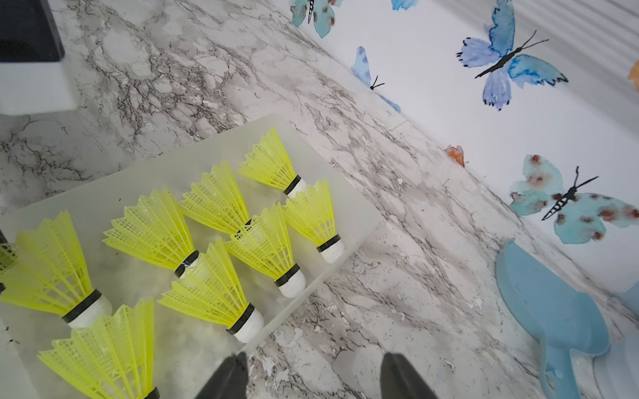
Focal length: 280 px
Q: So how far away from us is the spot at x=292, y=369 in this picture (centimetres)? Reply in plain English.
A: As far as I can tell, the spot at x=292, y=369 is 23.0 cm from the camera.
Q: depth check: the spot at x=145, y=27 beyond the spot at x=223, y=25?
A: nope
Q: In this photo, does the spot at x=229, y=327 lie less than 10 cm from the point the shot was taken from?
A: nope
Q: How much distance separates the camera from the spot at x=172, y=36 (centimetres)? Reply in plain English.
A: In this image, the depth of the spot at x=172, y=36 is roughly 44.5 cm.
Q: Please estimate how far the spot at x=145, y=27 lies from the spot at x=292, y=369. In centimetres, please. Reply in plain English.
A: The spot at x=145, y=27 and the spot at x=292, y=369 are 49.9 cm apart.
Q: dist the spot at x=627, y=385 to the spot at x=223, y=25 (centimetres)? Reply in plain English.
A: The distance from the spot at x=627, y=385 to the spot at x=223, y=25 is 71.1 cm.
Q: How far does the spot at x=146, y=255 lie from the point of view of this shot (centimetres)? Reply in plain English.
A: Measured from the camera, the spot at x=146, y=255 is 19.7 cm away.
